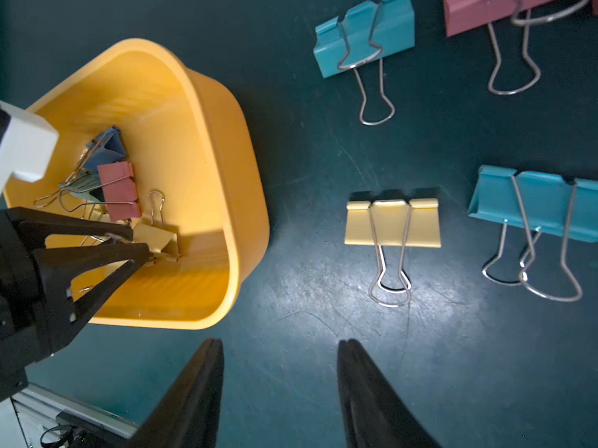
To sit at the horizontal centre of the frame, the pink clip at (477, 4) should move left.
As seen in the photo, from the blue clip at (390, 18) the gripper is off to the left.
